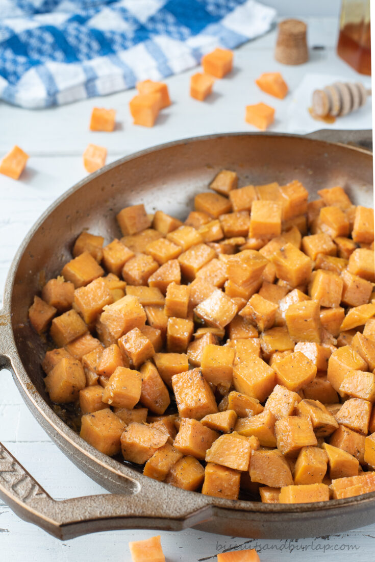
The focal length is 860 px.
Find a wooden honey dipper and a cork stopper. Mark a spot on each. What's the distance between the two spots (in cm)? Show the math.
Wooden honey dipper: at (339, 99), depth ≈ 70.9 cm
Cork stopper: at (292, 43), depth ≈ 77.2 cm
Difference in the image plane ≈ 7.1 cm
Depth difference = 77.2 - 70.9 = 6.3 cm
Total distance = sqrt(difference in the image plane^2 + depth difference^2) = sqrt(7.1^2 + 6.3^2) = 9.5 cm
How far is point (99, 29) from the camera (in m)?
0.799
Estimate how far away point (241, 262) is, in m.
0.559
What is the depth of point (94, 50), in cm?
78.1
